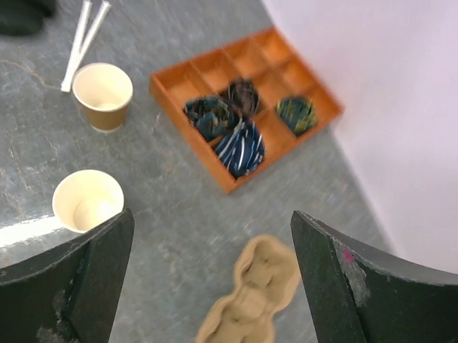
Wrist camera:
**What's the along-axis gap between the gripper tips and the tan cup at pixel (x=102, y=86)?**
about 345 millimetres

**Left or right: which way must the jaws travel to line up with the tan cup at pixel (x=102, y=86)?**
left

